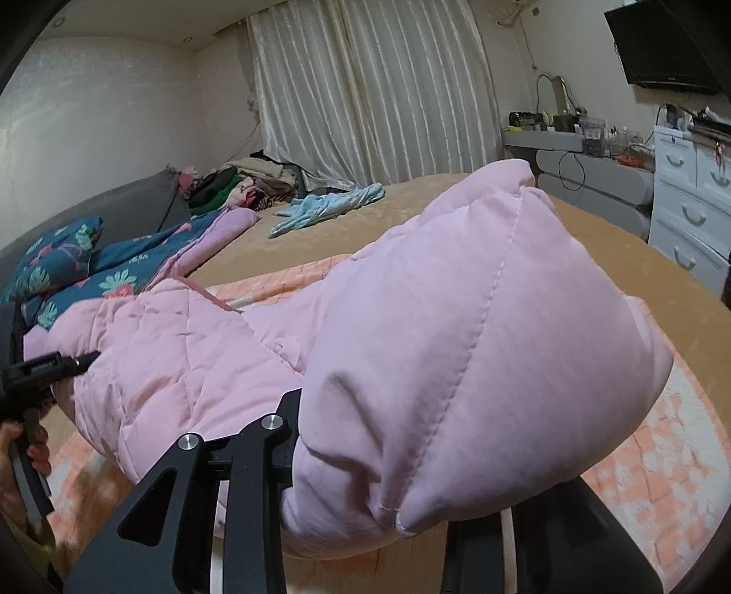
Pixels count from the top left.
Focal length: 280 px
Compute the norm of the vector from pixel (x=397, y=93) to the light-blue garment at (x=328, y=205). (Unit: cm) 183.2 centimetres
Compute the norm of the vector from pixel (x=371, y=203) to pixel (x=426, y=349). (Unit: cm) 117.6 centimetres
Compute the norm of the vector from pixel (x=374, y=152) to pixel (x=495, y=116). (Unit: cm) 124.3 centimetres
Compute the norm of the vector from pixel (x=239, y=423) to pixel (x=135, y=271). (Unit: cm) 88.2 centimetres
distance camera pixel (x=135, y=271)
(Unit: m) 0.677 metres
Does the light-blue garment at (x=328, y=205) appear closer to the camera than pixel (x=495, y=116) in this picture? yes
